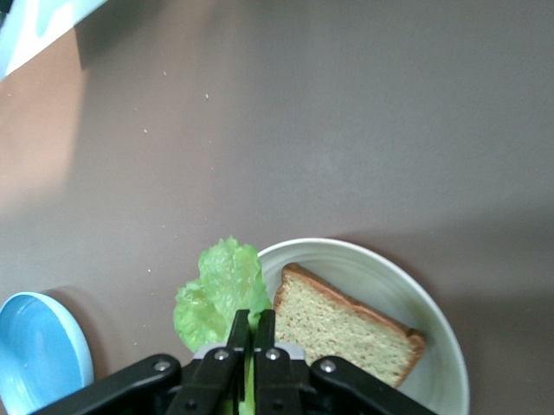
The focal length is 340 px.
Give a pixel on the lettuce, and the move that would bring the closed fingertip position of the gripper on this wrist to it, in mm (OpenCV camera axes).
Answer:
[217,295], offset (-22, -14, 15)

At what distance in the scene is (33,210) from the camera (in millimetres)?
457

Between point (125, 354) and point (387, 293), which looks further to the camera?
point (125, 354)

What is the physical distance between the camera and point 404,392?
0.24 m

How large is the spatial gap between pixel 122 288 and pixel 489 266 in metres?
0.36

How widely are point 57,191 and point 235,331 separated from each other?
40.6 centimetres

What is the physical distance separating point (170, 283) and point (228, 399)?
10.49 inches

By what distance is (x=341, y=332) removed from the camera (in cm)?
24.5

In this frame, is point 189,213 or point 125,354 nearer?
point 189,213

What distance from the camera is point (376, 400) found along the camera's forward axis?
0.305ft

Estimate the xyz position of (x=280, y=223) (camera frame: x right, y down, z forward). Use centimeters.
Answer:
(0.1, 1.3, 29.2)

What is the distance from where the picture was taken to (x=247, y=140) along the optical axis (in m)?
0.30

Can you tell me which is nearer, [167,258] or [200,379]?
[200,379]

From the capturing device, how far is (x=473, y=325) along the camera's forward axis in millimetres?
230

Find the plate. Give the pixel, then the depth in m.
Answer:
(437, 347), 0.228 m

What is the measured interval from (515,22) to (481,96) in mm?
48

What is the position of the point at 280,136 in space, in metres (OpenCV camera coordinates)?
(0.001, -0.063, 0.290)

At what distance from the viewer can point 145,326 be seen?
37.0 cm

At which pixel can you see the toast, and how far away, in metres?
(346, 328), 0.243 metres

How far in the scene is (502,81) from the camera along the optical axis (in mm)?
219
